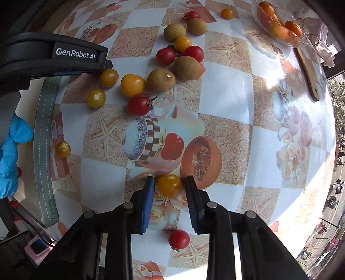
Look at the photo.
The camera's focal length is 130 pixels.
**Question:** Depth reading at the yellow tomato at (x=169, y=185)? I need it in m. Number only.
**Answer:** 0.116

**Question:** What distance is the red tomato at (x=179, y=239) from the camera at? I need it in m. Number only.
**Answer:** 0.111

**Question:** depth of the spot at (x=176, y=120)
I need it in m. Number only.
**Answer:** 0.129

